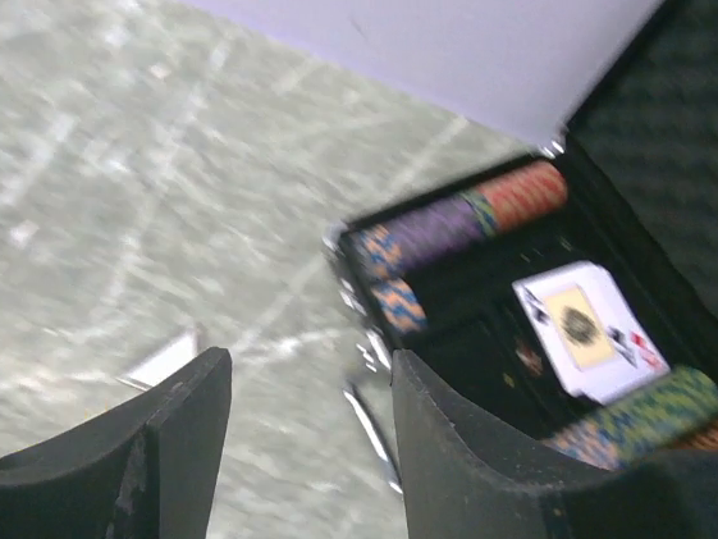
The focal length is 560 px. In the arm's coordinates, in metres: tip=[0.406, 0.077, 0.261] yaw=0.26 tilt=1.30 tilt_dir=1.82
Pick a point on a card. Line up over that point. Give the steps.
Card: pixel (604, 356)
Spot straight below the gripper: (303, 476)
Gap right in the image ≈ 0.215 m
Gap up in the image ≈ 0.080 m
Image right, in the arm's axes = (cos(yaw), sin(yaw)) = (cos(0.26), sin(0.26)) = (0.966, 0.257)
Image up, in the arm's axes = (-sin(yaw), cos(yaw)) = (-0.257, 0.966)
Move = gap right * image right + gap up * image up = 0.215 * (0.966, 0.257) + 0.080 * (-0.257, 0.966) = (0.187, 0.133) m
New position = tip + move = (0.406, 0.077) + (0.187, 0.133) = (0.593, 0.210) m
Length of the move = sqrt(0.187^2 + 0.133^2) = 0.229 m
Lined up before the move (within 0.02 m)? 0.229 >= 0.02, so no
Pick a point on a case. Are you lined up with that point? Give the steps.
Case: pixel (705, 160)
Spot straight below the gripper: (303, 476)
Gap right in the image ≈ 0.264 m
Gap up in the image ≈ 0.190 m
Image right, in the arm's axes = (cos(yaw), sin(yaw)) = (cos(0.26), sin(0.26)) = (0.966, 0.257)
Image up, in the arm's axes = (-sin(yaw), cos(yaw)) = (-0.257, 0.966)
Move = gap right * image right + gap up * image up = 0.264 * (0.966, 0.257) + 0.190 * (-0.257, 0.966) = (0.206, 0.251) m
New position = tip + move = (0.406, 0.077) + (0.206, 0.251) = (0.612, 0.328) m
Length of the move = sqrt(0.206^2 + 0.251^2) = 0.325 m
Lined up (within 0.02 m)? 0.325 >= 0.02, so no
